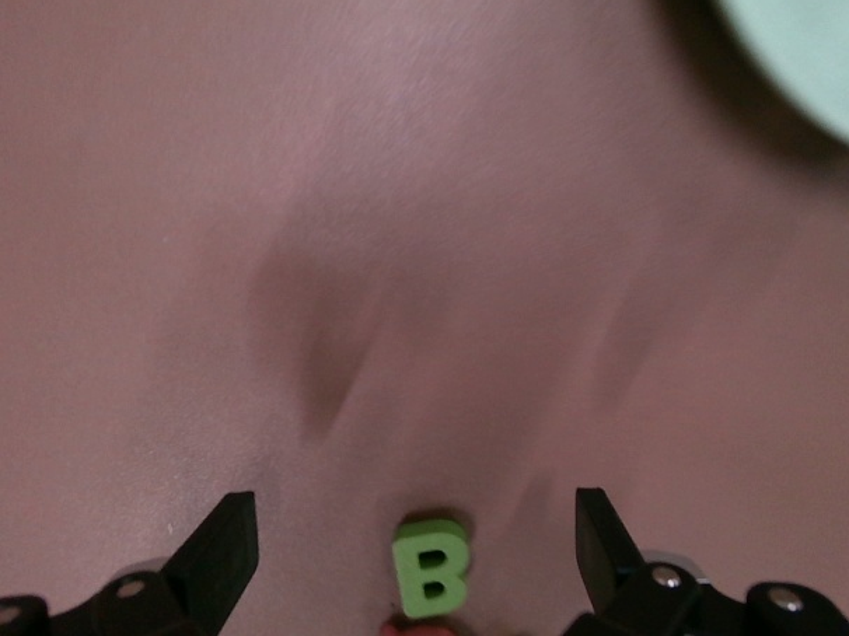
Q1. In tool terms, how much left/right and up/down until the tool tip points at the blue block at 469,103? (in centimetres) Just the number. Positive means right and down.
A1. Not in view.

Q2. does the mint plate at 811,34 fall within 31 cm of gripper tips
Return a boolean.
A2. True

